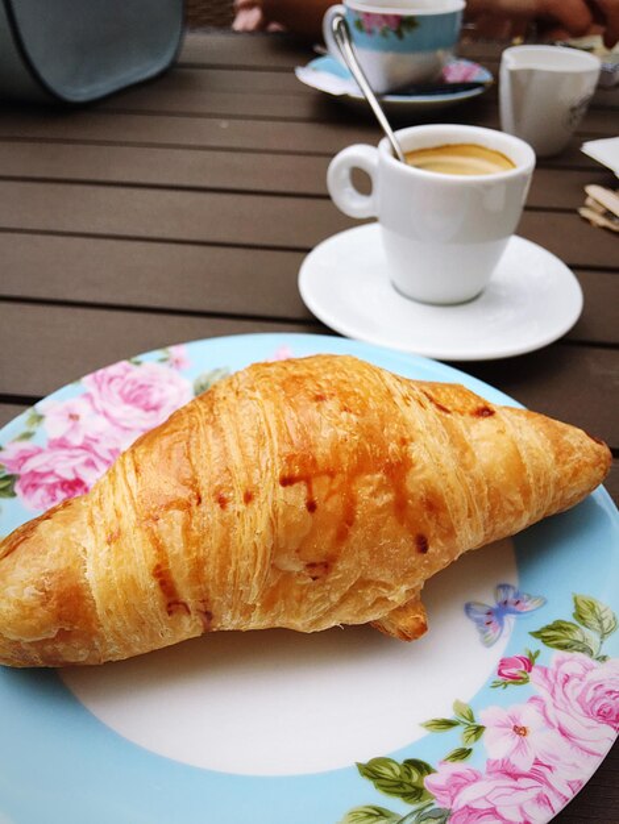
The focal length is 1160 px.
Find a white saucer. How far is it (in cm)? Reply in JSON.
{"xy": [441, 331], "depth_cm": 50.4}
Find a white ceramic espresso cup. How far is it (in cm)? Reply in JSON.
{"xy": [437, 211], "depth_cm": 49.9}
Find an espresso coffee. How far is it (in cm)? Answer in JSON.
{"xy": [460, 159], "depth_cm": 53.8}
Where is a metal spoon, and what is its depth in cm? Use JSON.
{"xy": [362, 79], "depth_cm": 58.8}
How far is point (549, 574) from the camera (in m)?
0.405
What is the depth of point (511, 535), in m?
0.418
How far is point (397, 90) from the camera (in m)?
0.688
